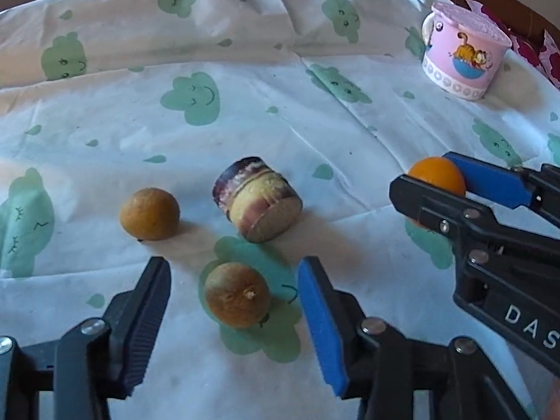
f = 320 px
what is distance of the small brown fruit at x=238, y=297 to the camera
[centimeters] ~11.4 centimeters.
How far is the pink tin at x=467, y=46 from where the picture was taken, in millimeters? ~238 millimeters.
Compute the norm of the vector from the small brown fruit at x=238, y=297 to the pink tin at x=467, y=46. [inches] ~12.5 inches.
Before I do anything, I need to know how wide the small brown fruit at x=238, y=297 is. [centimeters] ~2.7 centimeters.
